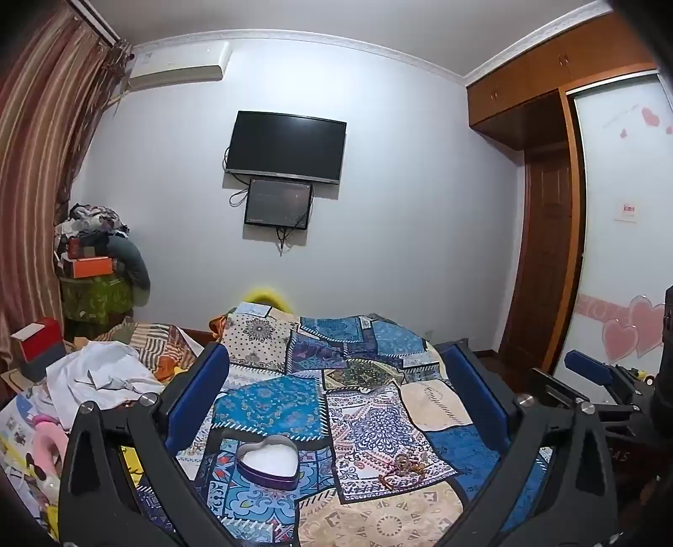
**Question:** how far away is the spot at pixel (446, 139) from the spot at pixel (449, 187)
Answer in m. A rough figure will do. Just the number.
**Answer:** 0.4

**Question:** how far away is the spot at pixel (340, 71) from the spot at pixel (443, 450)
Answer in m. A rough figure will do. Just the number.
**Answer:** 2.1

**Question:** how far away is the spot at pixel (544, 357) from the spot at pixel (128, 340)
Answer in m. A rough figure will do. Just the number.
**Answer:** 2.6

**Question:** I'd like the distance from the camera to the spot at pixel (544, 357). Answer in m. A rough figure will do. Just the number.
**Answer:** 1.4

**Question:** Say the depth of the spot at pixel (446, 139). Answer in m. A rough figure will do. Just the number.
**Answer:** 1.7

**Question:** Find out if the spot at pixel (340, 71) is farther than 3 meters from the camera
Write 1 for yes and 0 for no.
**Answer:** 0

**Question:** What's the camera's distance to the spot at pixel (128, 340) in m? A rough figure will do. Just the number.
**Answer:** 0.8

